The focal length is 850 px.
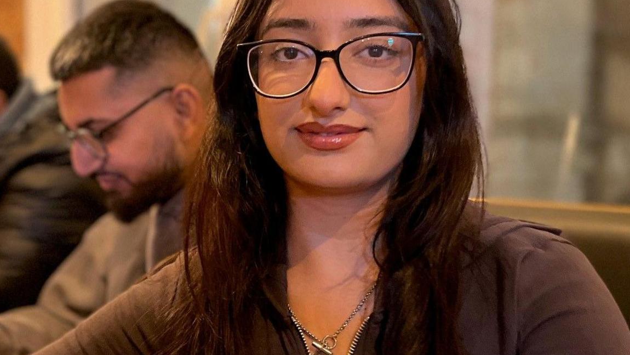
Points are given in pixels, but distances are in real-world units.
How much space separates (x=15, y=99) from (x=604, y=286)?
1665 millimetres

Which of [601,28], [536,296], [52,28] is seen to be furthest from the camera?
[52,28]

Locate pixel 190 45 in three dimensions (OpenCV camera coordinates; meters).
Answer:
(-0.23, -0.25, 1.58)

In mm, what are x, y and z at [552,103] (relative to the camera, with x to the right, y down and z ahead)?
(526, -166, 1950)

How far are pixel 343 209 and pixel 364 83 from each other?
0.47ft

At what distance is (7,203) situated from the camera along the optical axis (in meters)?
1.80

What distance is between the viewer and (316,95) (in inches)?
33.6

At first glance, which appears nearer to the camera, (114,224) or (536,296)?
(536,296)

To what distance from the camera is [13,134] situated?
1.99m

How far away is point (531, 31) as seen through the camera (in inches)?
78.4

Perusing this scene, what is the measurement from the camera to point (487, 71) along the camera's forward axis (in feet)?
6.52

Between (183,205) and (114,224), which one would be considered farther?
(114,224)

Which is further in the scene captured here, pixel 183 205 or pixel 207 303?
pixel 183 205

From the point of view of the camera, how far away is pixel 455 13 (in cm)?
91

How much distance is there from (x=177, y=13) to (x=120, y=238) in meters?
1.35

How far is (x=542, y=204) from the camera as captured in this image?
1410 mm

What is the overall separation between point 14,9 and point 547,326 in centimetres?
294

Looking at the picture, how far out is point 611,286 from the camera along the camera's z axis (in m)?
1.24

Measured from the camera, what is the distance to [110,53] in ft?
4.84

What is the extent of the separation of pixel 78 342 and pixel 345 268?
35cm

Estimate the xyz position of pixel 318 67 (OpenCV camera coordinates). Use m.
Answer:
(0.00, -0.11, 0.87)

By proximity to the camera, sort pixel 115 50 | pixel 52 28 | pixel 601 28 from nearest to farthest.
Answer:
1. pixel 115 50
2. pixel 601 28
3. pixel 52 28

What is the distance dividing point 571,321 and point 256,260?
33 cm
